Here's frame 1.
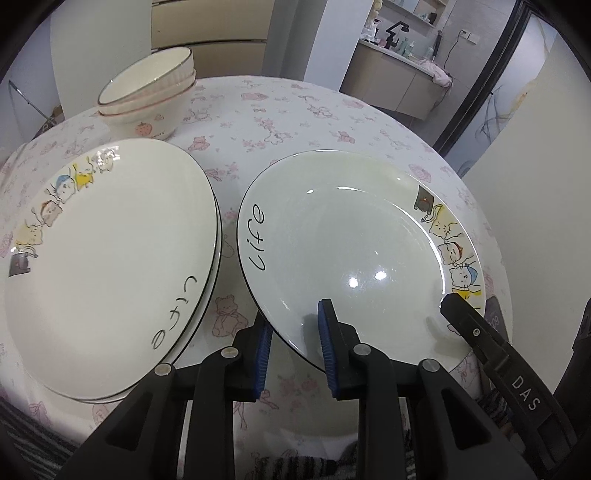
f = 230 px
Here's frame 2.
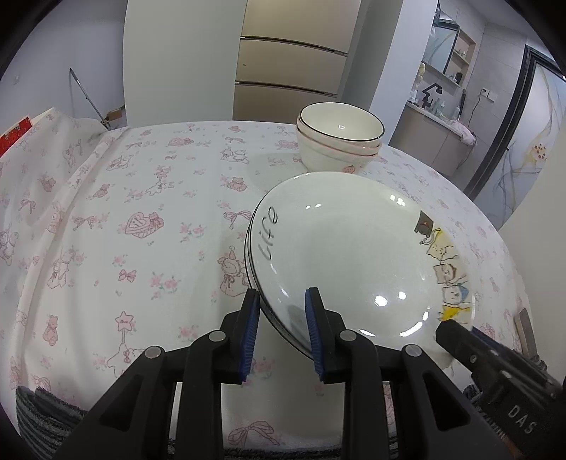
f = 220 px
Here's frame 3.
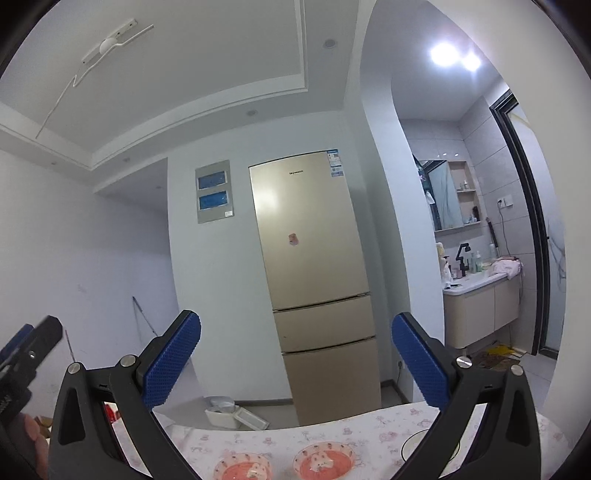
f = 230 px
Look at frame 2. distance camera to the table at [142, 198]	0.213 m
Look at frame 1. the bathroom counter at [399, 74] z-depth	0.976 m
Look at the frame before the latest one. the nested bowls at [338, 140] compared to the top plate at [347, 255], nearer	The top plate
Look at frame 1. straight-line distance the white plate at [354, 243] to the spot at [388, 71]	1.405 m
